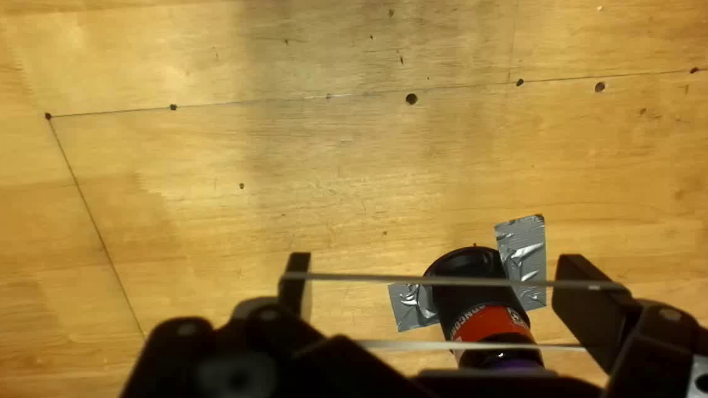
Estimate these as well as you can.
How far is the spot at pixel (559, 88) to the spot at pixel (575, 73) in centimeters? Just the number.
Answer:
1.6
Let me know the depth of the spot at pixel (575, 73). Measure in centimeters. Just the number.
Answer:
38.1
For this image, determine the depth of the spot at pixel (598, 193). Measure in centimeters. Just the number.
Answer:
44.2
What's the as-the-crow-flies distance from the spot at pixel (598, 193) to the spot at pixel (321, 127) in centimeters? Just the number.
Answer:
27.3
From where this photo was taken, how far away is the spot at pixel (382, 299) in centimeters? Just the number.
Answer:
49.0
Is the spot at pixel (43, 267) further back in the scene than the spot at pixel (119, 66)?
Answer:
yes
